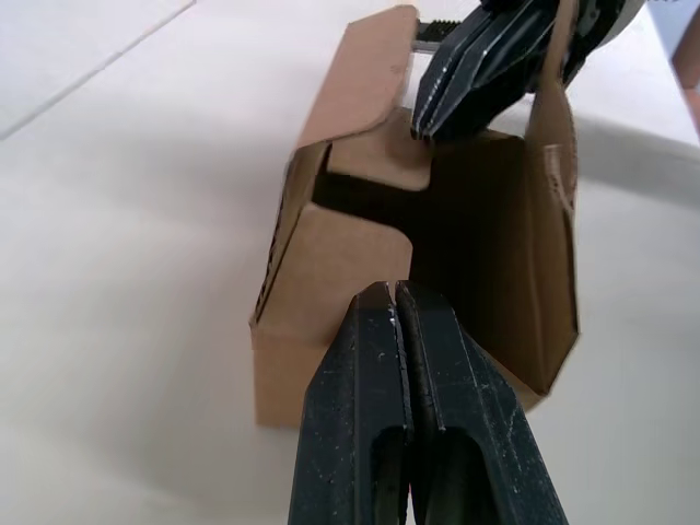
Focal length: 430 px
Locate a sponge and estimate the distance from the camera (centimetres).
sponge not found
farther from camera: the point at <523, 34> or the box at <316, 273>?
point at <523, 34>
